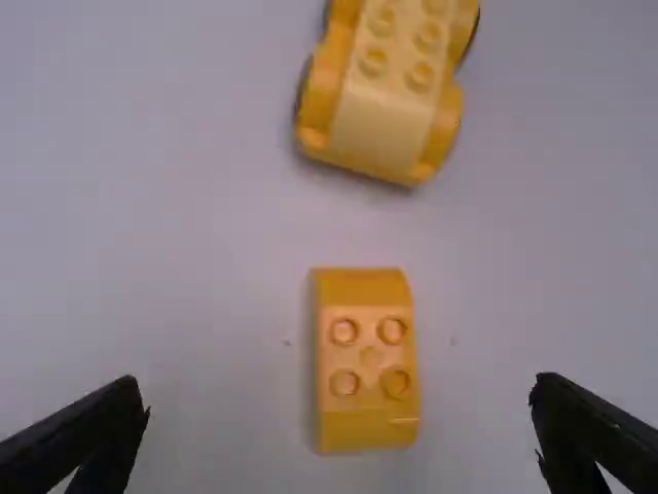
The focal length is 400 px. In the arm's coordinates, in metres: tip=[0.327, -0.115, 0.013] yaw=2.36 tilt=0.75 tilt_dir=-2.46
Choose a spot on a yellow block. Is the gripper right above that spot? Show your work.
Yellow block: at (369, 360)
Spot straight below the gripper: (330, 390)
Error right in the picture ≈ 0.013 m
Error up in the picture ≈ 0.008 m
Picture right, in the arm's axes = (cos(yaw), sin(yaw)) = (cos(2.36), sin(2.36)) = (-0.710, 0.704)
Picture up, in the arm's axes = (-sin(yaw), cos(yaw)) = (-0.704, -0.710)
Move = error right × picture right + error up × picture up = 0.013 × (-0.710, 0.704) + 0.008 × (-0.704, -0.710) = (-0.015, 0.003) m
Goal = tip + move = (0.327, -0.115) + (-0.015, 0.003) = (0.312, -0.112) m
Length of the move = √((-0.015)² + 0.003²) = 0.015 m
Lined up (within 0.02 m)? 0.015 < 0.02, so yes
